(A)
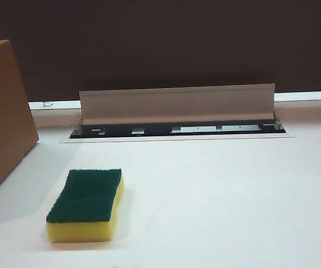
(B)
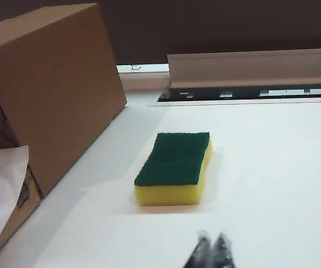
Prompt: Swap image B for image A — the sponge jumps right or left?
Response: Left.

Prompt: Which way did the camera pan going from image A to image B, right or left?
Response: Left.

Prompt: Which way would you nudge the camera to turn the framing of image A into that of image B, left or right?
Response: Left.

